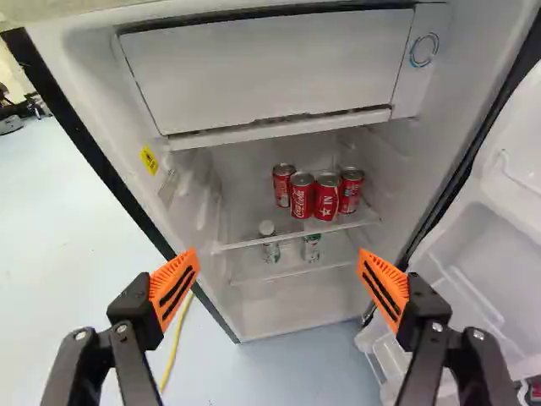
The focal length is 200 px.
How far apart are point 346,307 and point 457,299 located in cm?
49.7

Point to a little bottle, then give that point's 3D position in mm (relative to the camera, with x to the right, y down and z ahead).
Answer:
[270, 251], at (-22, 114, 574)

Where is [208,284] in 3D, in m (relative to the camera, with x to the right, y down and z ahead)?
(-0.141, 0.147, 0.405)

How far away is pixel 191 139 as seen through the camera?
29.1cm

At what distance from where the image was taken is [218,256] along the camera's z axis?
49.2cm

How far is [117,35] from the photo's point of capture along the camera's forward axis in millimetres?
198

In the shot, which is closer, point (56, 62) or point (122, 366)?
point (122, 366)

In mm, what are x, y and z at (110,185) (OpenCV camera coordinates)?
(-186, -29, 221)

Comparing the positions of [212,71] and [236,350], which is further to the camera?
[236,350]

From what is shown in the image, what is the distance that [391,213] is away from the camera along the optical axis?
1.408ft

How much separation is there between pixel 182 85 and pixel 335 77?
19.1 centimetres

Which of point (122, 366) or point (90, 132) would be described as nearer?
point (122, 366)

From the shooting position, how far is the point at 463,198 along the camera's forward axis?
8.74 inches

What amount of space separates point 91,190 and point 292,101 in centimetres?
167.3

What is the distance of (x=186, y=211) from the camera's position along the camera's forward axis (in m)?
0.34

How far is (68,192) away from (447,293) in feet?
6.56

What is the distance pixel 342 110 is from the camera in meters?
0.31

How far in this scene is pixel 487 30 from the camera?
19.9 cm

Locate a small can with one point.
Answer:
(312, 248)
